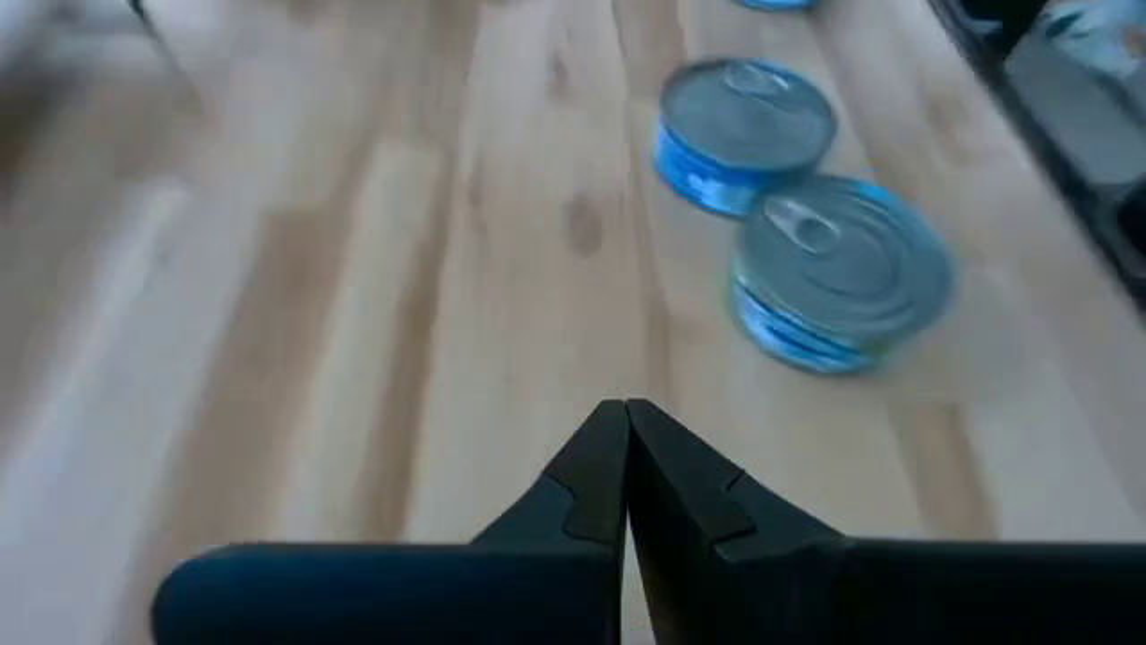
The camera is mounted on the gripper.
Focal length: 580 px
### width of the blue-sided tin at pixel (745, 128) (cm)?
about 7.6 cm

### how far away is the blue-sided tin at pixel (745, 128) from the camera in this shot
Answer in cm.
about 27.5 cm

